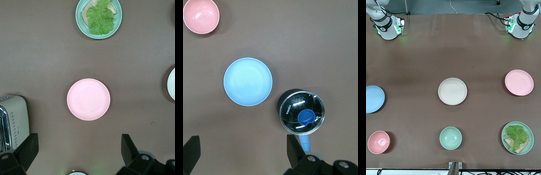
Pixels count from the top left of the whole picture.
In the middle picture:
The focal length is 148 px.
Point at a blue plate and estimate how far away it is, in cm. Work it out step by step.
Pixel: (247, 81)
Edge pixels: (230, 64), (265, 99)
Size in pixels = √((265 − 230)² + (99 − 64)²) = 49 px
True size ≈ 20.3 cm
Depth = focal length × true size / size in pixels = 148 × 20.3 / 49 = 61.3 cm
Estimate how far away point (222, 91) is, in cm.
63.3
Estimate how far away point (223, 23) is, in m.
0.601
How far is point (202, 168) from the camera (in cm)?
66.8
